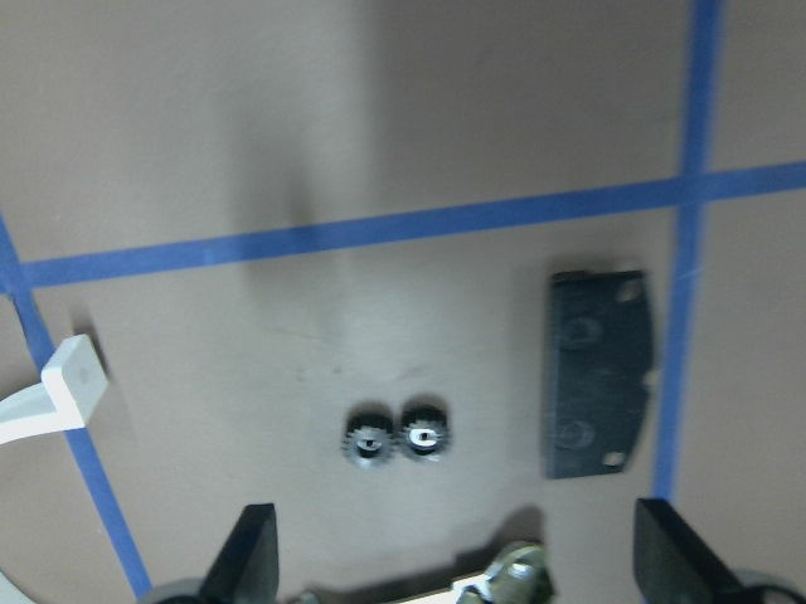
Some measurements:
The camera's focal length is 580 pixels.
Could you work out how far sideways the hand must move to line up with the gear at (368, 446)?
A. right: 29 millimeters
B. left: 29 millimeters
B

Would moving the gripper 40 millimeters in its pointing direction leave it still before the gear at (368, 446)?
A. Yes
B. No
A

